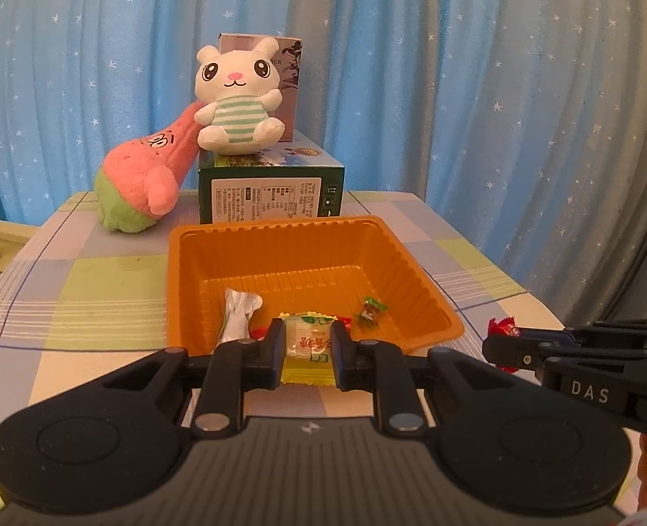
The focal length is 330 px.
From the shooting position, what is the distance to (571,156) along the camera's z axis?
2.465 feet

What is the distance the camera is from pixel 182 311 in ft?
0.908

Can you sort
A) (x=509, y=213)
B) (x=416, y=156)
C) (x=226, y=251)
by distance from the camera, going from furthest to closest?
(x=509, y=213) > (x=416, y=156) > (x=226, y=251)

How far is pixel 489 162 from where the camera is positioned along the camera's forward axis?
2.501ft

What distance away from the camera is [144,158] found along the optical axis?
0.434 metres

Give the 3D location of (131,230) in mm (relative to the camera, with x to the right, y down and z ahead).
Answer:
(-297, -48, 451)

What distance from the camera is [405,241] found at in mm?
561

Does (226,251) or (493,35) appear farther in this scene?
(493,35)

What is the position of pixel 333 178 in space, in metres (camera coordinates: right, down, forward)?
(0.014, -0.119, 0.457)

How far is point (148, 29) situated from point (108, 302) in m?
0.647

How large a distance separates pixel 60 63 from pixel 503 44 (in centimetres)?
117.1

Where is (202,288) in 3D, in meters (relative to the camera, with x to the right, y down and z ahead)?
(-0.145, 0.031, 0.380)

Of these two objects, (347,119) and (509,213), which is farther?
(509,213)

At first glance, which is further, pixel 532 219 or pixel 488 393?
pixel 532 219

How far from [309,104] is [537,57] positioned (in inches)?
23.55

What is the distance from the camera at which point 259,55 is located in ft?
1.294

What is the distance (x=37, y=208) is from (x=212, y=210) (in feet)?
3.081

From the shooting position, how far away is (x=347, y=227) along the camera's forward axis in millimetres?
431

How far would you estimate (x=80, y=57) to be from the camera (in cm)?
55.2

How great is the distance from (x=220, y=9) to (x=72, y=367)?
73.1cm

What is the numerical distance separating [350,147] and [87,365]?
0.734 meters

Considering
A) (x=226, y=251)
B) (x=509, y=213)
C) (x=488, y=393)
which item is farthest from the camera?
(x=509, y=213)

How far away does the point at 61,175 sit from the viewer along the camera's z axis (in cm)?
76.2
